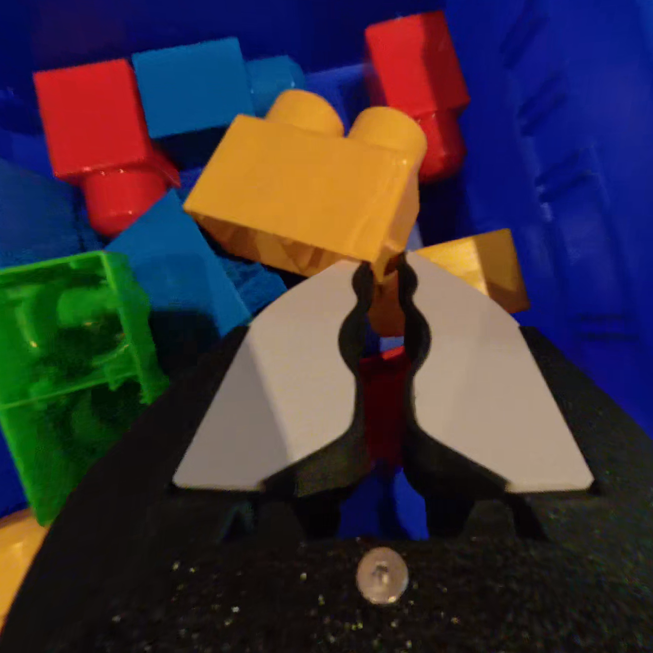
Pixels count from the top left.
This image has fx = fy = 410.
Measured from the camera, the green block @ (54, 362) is 127 mm away.
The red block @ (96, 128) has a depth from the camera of 153 mm.
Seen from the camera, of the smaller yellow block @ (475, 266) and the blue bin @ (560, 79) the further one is the smaller yellow block.
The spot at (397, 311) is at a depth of 148 mm.
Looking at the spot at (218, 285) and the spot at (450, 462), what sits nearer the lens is the spot at (450, 462).
